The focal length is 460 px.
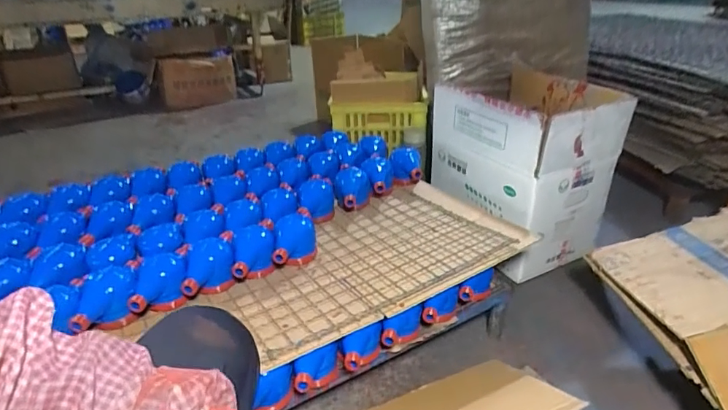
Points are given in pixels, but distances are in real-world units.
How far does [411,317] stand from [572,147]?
57.0cm

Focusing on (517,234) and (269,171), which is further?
(269,171)

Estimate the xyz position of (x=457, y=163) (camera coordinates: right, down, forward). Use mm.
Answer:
(257, -116, 1275)

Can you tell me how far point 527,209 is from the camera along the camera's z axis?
3.652 ft

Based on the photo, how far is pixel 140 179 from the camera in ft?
3.615

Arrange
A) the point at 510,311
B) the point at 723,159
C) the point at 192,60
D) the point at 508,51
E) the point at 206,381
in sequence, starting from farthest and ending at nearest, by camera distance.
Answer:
the point at 192,60 > the point at 508,51 > the point at 723,159 > the point at 510,311 > the point at 206,381

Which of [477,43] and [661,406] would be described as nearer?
[661,406]

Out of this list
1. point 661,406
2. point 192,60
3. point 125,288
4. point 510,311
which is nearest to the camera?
point 125,288

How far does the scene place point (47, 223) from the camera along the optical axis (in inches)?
36.62

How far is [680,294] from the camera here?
805mm

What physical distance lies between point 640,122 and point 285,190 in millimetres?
1027

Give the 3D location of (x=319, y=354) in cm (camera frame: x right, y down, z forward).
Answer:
(-6.9, 23.2, 71.7)

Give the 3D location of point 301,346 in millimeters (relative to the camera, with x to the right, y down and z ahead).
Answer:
(-94, 214, 696)

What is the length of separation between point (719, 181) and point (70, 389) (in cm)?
155.4

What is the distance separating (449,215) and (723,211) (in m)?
0.589

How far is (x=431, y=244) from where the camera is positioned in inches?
37.06

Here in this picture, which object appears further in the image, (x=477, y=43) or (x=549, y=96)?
(x=477, y=43)

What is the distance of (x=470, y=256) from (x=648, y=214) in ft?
2.992

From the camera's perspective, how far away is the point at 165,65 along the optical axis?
2.432m

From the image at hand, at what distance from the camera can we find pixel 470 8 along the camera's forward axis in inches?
54.62

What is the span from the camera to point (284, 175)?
1132mm

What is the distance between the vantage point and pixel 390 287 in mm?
816

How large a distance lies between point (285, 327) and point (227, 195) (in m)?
0.447
